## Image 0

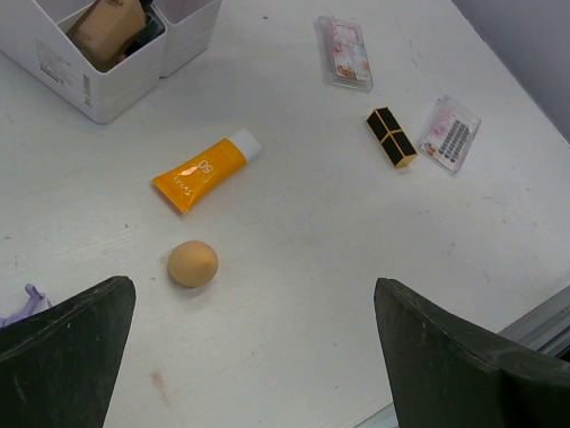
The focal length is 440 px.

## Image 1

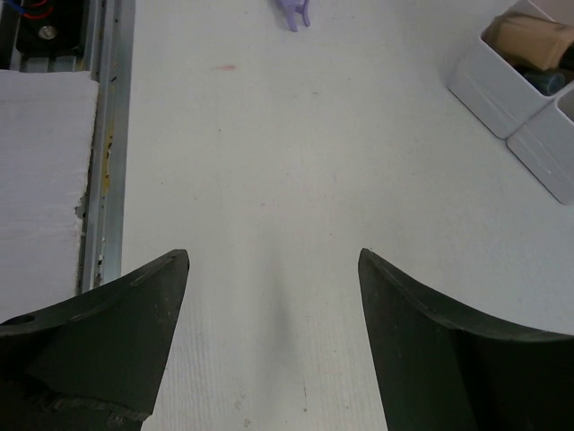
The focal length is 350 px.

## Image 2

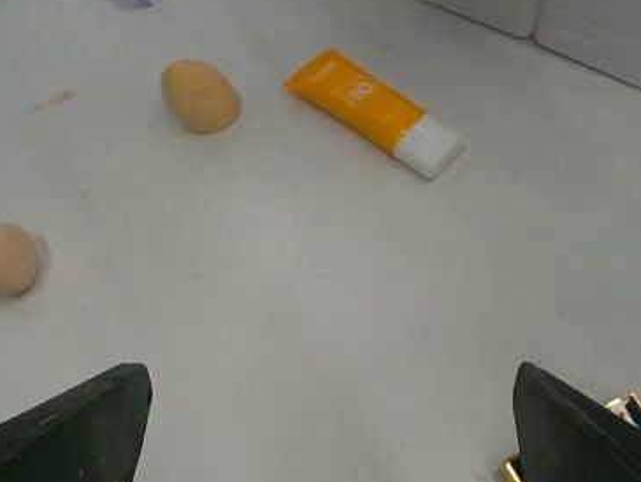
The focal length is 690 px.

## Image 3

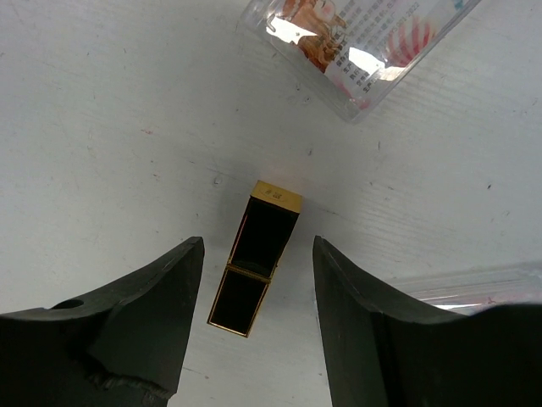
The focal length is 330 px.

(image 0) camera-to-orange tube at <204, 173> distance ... 0.43 m
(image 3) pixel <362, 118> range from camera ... 0.14 m
